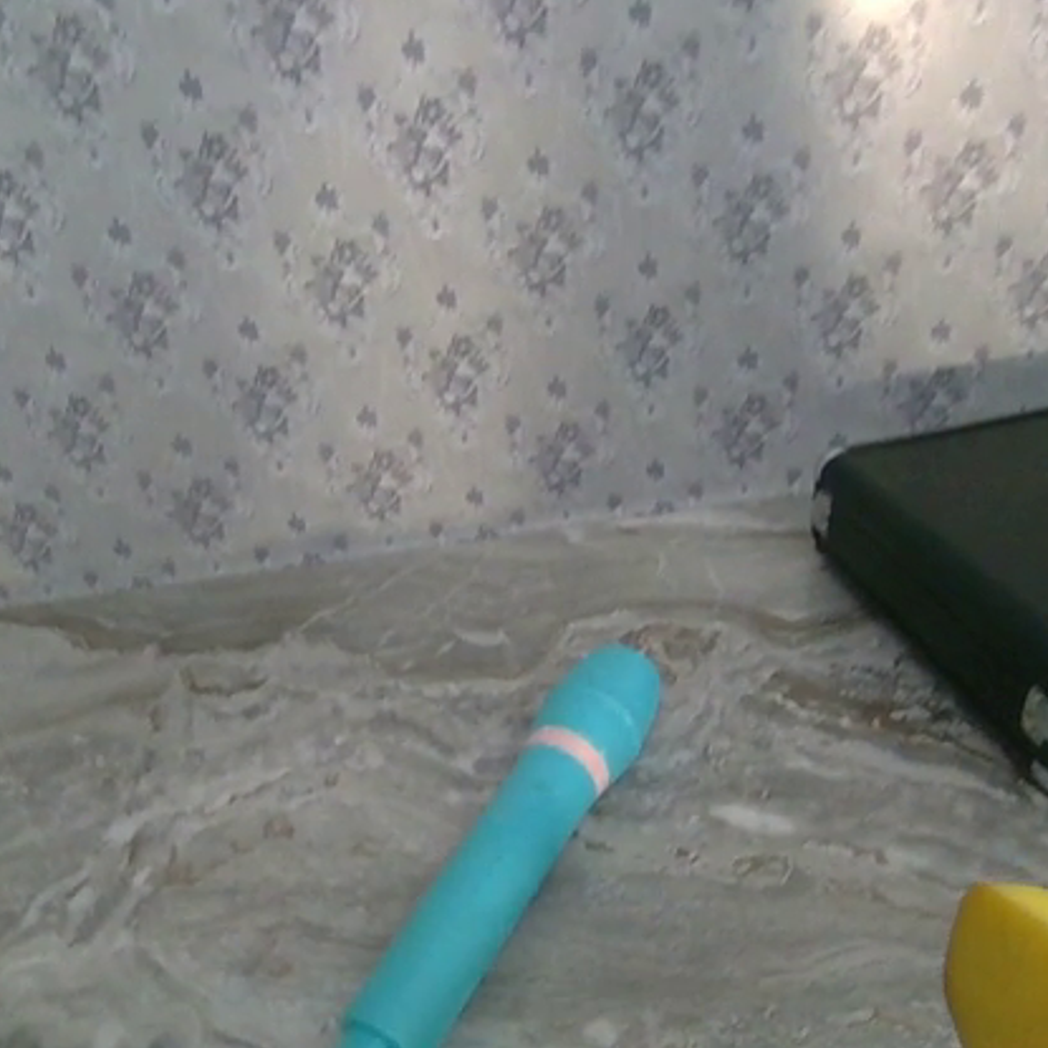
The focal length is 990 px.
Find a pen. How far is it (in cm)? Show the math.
Pixel: (493, 902)
Opposite edges: (437, 877), (512, 925)
Apparent span = √((512 - 437)² + (925 - 877)²) = 89 px
Actual span ≈ 3.1 cm
Depth = focal length × actual span / apparent span = 990 × 3.1 / 89 = 34.5 cm
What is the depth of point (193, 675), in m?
0.544
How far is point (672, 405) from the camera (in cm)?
60.8
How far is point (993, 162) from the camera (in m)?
0.540
